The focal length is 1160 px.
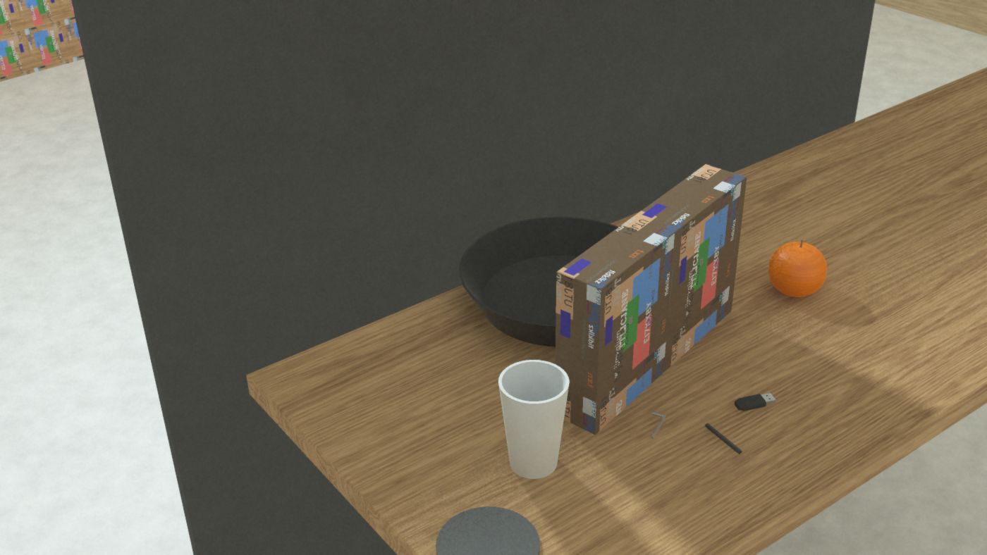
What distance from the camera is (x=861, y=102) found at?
4.047 meters

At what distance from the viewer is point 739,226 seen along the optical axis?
1.292 metres

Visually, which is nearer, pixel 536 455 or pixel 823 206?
pixel 536 455

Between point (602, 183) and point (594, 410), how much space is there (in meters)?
0.831

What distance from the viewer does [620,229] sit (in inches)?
46.10

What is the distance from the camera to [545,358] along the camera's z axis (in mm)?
1288

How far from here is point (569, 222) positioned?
4.783ft

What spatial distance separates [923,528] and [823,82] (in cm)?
91.8

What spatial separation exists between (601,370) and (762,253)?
0.418 m

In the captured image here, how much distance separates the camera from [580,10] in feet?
5.700

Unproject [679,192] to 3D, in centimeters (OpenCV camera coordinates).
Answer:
(19.8, -9.0, 123.4)

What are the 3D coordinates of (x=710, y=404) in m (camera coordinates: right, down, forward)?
(0.227, 0.133, 1.216)

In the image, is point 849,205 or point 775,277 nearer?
point 775,277

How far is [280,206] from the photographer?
1561 millimetres

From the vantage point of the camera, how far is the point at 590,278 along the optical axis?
1.096 m

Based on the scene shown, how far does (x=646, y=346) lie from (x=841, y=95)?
4.056ft

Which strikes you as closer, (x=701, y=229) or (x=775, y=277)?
(x=701, y=229)
